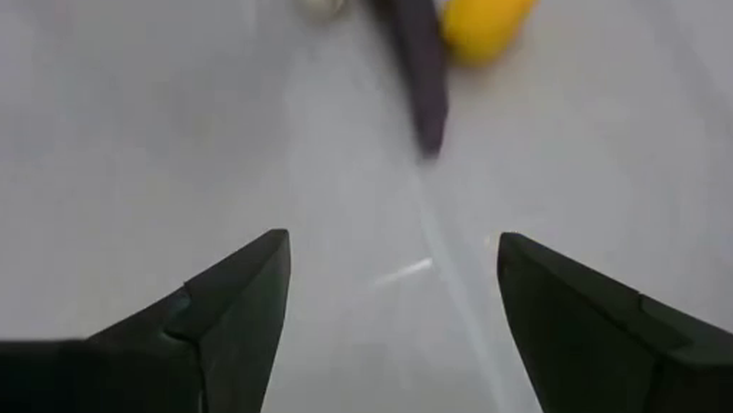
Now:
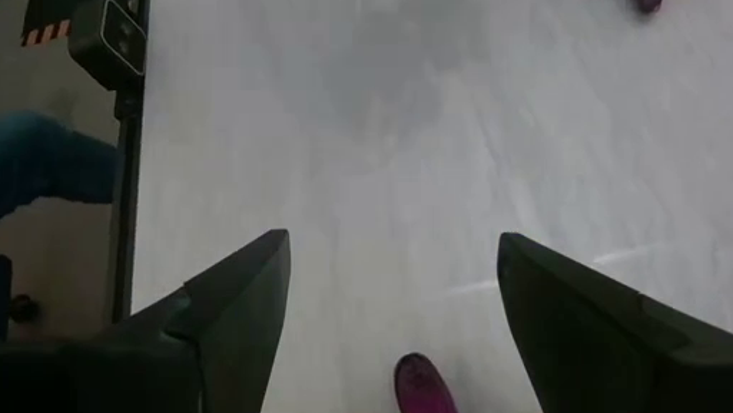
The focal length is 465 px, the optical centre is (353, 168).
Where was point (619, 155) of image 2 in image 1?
[396, 342]
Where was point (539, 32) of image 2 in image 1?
[319, 178]
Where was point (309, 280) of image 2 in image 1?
out of view
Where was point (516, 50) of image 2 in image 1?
[292, 205]
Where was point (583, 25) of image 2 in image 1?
[366, 167]
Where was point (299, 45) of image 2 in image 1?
[38, 204]
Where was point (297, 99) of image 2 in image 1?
[30, 287]
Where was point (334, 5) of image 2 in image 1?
[84, 143]
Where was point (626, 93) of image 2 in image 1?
[407, 259]
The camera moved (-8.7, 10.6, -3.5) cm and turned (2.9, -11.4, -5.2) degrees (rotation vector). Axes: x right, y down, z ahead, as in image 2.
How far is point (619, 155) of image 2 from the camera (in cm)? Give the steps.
Same point in image 1: (396, 342)
Lens distortion: small
With the camera's turn undone = (396, 342) rotated by (-2.9, 11.4, 5.2) degrees = (476, 384)
Shift in y = 384 - 155 = 229 px
Pixels from centre = 384 - 168 = 216 px
Depth = (focal length × move down - pixels from centre × move ahead) / shift = (465 × 10.6 - 216 × (-3.5)) / 229 = (4929 - (-756)) / 229 = 5685 / 229 = 24.8 cm
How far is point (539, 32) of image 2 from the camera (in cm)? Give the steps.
Same point in image 1: (319, 178)
Lens distortion: small
With the camera's turn undone = (319, 178) rotated by (-2.9, 11.4, 5.2) degrees = (410, 203)
Shift in y = 203 - 32 = 171 px
Pixels from centre = 203 - 168 = 35 px
Depth = (focal length × move down - pixels from centre × move ahead) / shift = (465 × 10.6 - 35 × (-3.5)) / 171 = (4929 - (-122.5)) / 171 = 5051.5 / 171 = 29.5 cm
